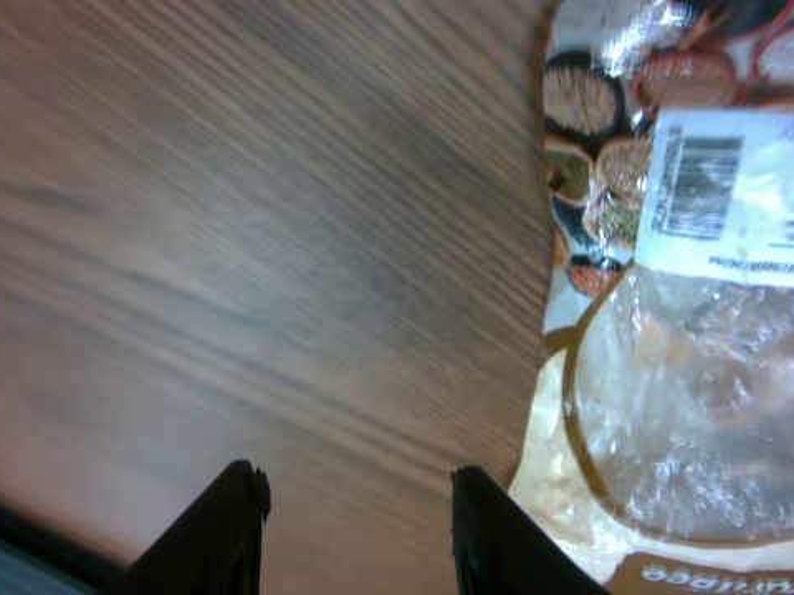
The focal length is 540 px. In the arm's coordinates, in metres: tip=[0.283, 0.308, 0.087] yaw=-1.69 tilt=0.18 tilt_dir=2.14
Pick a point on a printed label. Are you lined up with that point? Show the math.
Printed label: at (774, 205)
Where the gripper would land: (411, 256)
Gap right in the picture ≈ 0.081 m
Gap up in the picture ≈ 0.036 m
Picture right, in the arm's axes = (cos(yaw), sin(yaw)) = (cos(-1.69), sin(-1.69)) = (-0.119, -0.993)
Picture up, in the arm's axes = (-sin(yaw), cos(yaw)) = (0.993, -0.119)
Move = gap right × picture right + gap up × picture up = 0.081 × (-0.119, -0.993) + 0.036 × (0.993, -0.119) = (0.026, -0.085) m
Goal = tip + move = (0.283, 0.308) + (0.026, -0.085) = (0.309, 0.223) m
Distance to move = √(0.026² + (-0.085)²) = 0.089 m
Lined up (within 0.02 m)? 0.089 ≥ 0.02, so no
